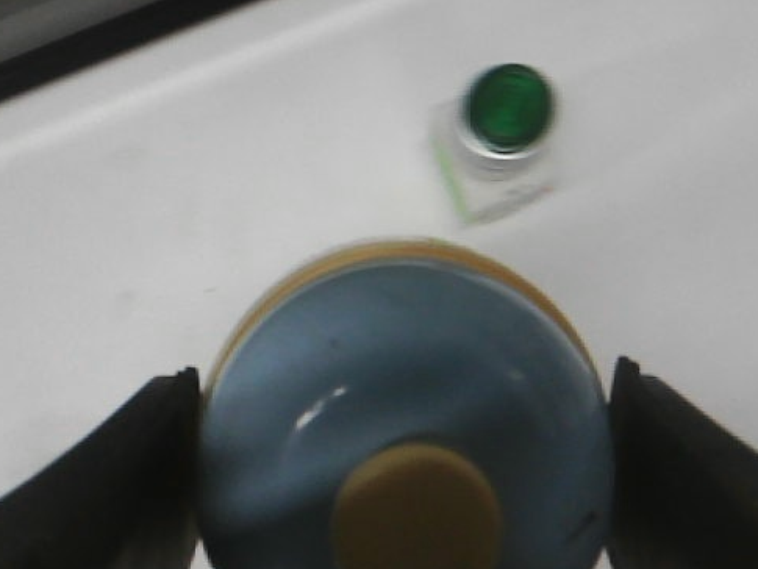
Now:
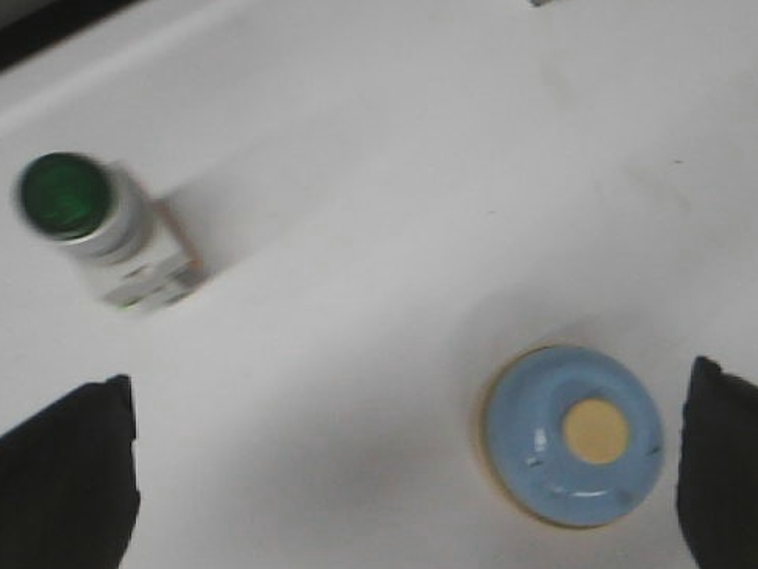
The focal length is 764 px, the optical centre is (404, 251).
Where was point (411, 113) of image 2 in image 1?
[754, 55]
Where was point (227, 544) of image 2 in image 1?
hidden
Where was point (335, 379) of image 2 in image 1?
[649, 317]
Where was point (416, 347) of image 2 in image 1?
[735, 300]
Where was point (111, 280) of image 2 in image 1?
[484, 196]
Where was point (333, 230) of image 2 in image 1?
[661, 168]
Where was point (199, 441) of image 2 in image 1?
hidden
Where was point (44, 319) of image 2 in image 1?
[374, 214]
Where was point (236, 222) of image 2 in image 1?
[563, 146]
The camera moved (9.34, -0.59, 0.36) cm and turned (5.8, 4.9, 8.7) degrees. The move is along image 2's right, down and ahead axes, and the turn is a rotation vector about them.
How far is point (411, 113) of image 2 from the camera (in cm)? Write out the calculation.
In image 1: (754, 55)
Lens distortion: small
Corrected for the turn = (754, 55) rotated by (-5.8, -4.9, -8.7) degrees = (645, 98)
Disparity in x = 645 - 411 = 234 px
Pixels from centre = 645 - 404 = 241 px
Depth = (focal length * move right - pixels from centre * move ahead) / disparity = (764 * 9.34 - 241 * 0.36) / 234 = (7135.76 - 86.76) / 234 = 7049 / 234 = 30.1 cm
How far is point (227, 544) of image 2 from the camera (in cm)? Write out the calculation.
In image 1: hidden, so can't triangulate
Depth by eye ~ 25.8 cm
